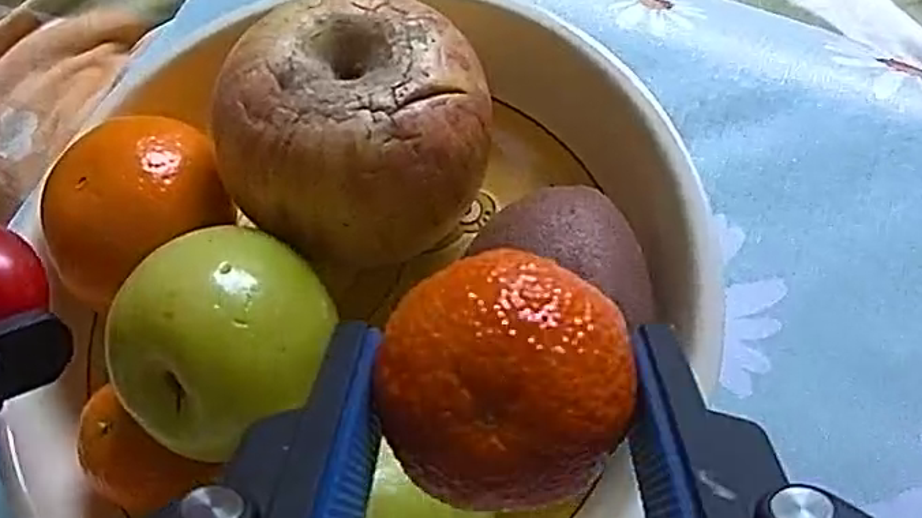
True or false: the brown apple is not smaller than the small mandarin located at (x=506, y=387) in real life?
True
After rotating the picture a whole turn, is the small mandarin located at (x=506, y=387) on the left or right of the brown apple?
Right
If the small mandarin located at (x=506, y=387) were laid flat and centered on top of the brown apple, would it overhang the edges?
No
After rotating this photo by 180 degrees, is the small mandarin located at (x=506, y=387) to the left or right of the brown apple?
Left
